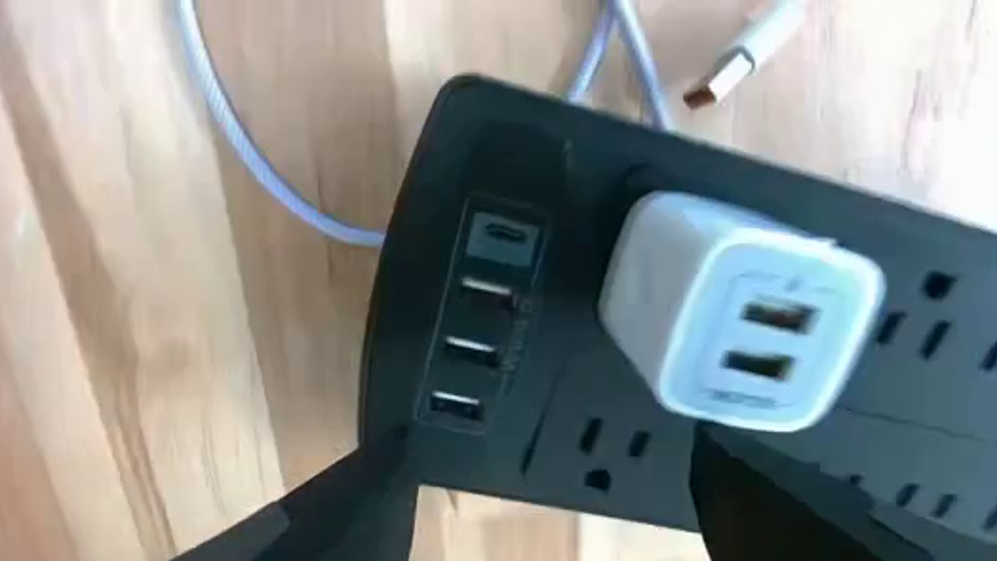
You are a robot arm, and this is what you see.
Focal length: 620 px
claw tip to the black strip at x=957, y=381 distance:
10 centimeters
